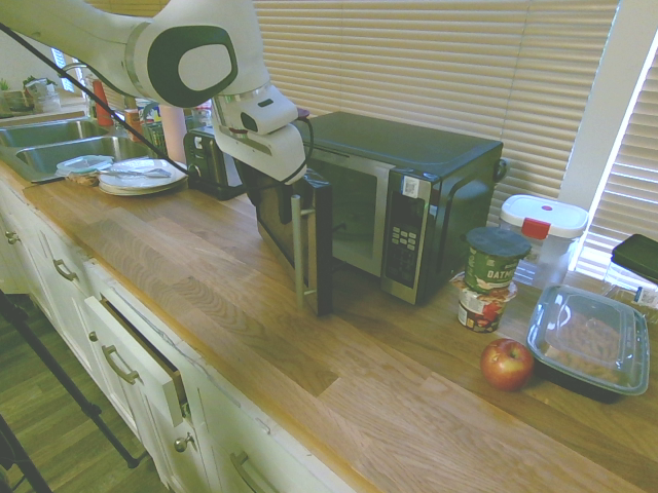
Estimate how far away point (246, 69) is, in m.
0.520
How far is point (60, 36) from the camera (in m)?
0.449
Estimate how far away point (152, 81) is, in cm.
44.5
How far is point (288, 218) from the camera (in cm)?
66.9
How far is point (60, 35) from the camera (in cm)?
44.9
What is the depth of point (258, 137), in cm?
54.9
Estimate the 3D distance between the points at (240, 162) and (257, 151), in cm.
9.1
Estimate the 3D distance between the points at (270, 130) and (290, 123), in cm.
3.3
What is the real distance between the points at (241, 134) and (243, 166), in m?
0.098
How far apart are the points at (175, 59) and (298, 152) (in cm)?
18.9
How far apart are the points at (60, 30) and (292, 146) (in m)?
0.285
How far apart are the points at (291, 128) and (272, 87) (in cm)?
6.9
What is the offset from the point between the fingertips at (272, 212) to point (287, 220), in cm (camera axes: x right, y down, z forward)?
2.8, 1.6, -3.5
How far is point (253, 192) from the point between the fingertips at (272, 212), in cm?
4.9
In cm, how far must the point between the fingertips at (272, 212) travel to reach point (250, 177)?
7.0
